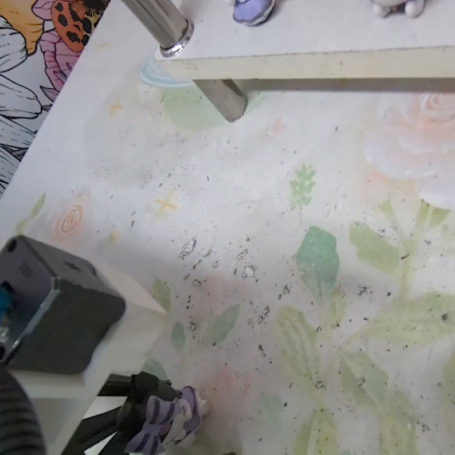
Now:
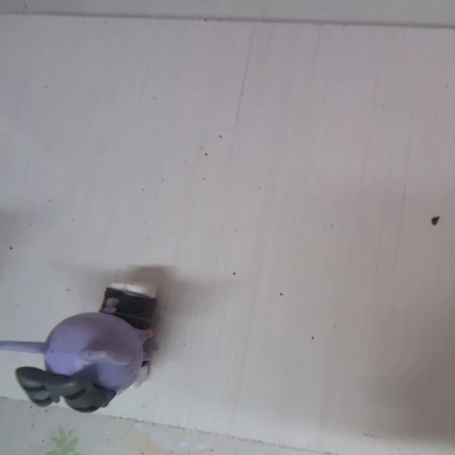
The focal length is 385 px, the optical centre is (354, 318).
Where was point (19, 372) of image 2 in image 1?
out of view
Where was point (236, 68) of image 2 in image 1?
out of view
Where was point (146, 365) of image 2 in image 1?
[423, 0]
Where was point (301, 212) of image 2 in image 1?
out of view
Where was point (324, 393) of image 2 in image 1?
out of view
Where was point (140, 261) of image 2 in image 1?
out of view
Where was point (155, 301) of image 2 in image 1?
out of view
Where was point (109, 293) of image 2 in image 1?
out of view
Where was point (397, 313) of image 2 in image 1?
out of view
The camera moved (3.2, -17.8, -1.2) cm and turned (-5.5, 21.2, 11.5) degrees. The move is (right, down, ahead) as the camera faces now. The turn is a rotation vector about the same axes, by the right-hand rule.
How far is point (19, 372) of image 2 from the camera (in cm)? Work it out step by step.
In image 1: out of view, so can't triangulate
Depth by eye ~ 14.1 cm
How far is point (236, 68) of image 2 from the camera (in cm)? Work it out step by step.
In image 1: out of view, so can't triangulate
Depth by eye ~ 20.0 cm
